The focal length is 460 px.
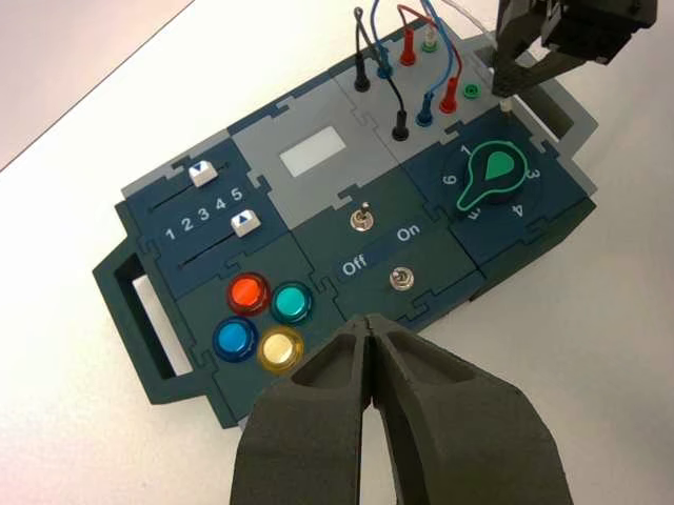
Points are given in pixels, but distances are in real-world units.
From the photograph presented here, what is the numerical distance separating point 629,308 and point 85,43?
0.632 meters

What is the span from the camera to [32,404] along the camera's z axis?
408mm

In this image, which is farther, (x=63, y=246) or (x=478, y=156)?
(x=63, y=246)

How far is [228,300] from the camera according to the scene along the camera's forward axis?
1.091ft

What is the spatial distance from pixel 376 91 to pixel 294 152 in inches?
3.38

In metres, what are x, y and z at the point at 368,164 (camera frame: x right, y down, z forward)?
(0.024, -0.069, 0.358)

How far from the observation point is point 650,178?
0.424 metres

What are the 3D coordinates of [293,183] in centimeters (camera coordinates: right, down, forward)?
(-3.4, -5.4, 35.9)

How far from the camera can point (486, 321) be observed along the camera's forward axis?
0.397m

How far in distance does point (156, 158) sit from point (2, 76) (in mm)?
229

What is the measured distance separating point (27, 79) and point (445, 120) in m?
0.477

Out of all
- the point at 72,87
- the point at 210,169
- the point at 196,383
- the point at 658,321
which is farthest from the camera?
the point at 72,87

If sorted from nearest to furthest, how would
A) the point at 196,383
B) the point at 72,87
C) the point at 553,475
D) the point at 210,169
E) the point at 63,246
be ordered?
the point at 553,475 → the point at 196,383 → the point at 210,169 → the point at 63,246 → the point at 72,87

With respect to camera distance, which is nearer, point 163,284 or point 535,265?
point 163,284

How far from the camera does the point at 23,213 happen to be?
1.538 ft

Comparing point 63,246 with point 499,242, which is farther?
point 63,246

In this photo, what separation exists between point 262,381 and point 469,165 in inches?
8.33

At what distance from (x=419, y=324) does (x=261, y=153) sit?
184 millimetres

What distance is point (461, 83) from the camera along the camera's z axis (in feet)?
1.222

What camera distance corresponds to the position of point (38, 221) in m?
0.464

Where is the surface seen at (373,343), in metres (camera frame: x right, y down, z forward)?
(0.009, 0.024, 0.119)

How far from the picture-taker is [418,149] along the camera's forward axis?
1.175 feet

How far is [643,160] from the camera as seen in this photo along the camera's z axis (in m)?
0.430
